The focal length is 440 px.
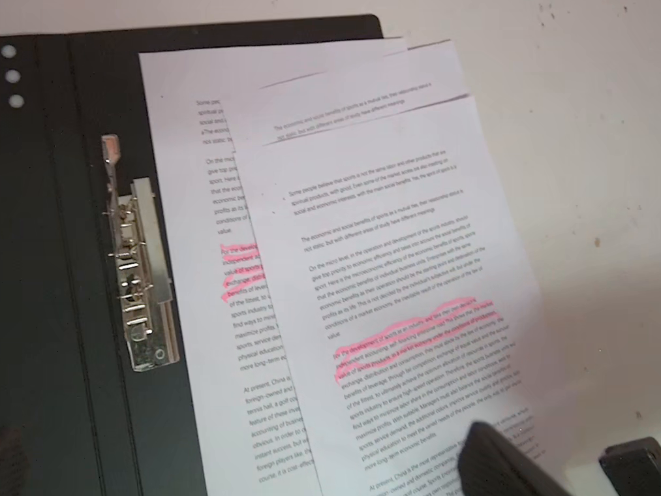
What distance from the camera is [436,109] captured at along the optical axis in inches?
14.70

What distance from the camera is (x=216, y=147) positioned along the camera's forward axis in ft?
0.934

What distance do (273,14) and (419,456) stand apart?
0.314 metres

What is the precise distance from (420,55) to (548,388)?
26.6 centimetres

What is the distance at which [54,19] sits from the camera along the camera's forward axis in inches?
9.44

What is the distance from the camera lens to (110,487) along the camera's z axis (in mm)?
243

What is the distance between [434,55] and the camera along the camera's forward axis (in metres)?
0.378

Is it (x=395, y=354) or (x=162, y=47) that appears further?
(x=395, y=354)

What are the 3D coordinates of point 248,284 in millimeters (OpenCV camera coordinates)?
(-56, 22, 289)

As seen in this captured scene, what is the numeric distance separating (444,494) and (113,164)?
0.309 m

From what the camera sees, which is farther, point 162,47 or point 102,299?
point 162,47

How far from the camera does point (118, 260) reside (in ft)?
0.814

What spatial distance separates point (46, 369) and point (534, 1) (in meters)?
0.487

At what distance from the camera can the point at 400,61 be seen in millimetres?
361

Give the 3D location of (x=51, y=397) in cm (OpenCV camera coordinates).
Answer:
(-15.9, 8.1, 23.0)

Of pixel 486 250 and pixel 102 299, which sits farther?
pixel 486 250

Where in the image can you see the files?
(385, 241)

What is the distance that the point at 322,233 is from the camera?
31.7cm
